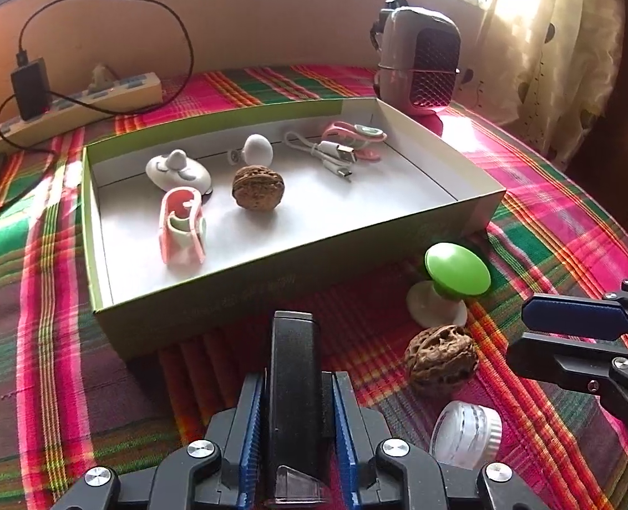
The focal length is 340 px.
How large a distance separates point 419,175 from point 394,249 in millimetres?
116

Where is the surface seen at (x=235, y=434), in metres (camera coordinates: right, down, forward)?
(-0.020, 0.047, 0.079)

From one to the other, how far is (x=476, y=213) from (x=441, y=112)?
28.9 centimetres

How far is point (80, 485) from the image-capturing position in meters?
0.050

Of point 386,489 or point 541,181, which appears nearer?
point 386,489

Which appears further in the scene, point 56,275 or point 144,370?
point 56,275

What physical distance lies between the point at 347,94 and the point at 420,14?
0.497 feet

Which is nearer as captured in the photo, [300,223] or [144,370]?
[144,370]

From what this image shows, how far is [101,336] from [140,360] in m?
0.025

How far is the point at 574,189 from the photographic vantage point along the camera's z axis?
33.6cm

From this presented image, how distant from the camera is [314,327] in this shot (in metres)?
0.117

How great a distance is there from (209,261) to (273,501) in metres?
0.120

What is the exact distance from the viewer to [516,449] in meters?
0.114

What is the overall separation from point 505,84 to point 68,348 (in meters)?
0.859

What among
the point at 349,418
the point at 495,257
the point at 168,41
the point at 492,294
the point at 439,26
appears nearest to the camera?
the point at 349,418

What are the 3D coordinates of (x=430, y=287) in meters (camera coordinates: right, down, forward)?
(0.058, 0.015, 0.162)

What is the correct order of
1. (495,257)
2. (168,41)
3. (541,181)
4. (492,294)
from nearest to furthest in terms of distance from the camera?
1. (492,294)
2. (495,257)
3. (541,181)
4. (168,41)

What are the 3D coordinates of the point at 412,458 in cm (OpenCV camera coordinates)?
(2.5, 4.8, 6.9)

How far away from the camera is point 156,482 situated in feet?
0.188

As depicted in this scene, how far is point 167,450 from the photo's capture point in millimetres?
100

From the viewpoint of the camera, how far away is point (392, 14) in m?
0.291

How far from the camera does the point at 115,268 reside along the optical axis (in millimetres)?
155

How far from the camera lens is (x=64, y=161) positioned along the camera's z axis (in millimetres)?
237
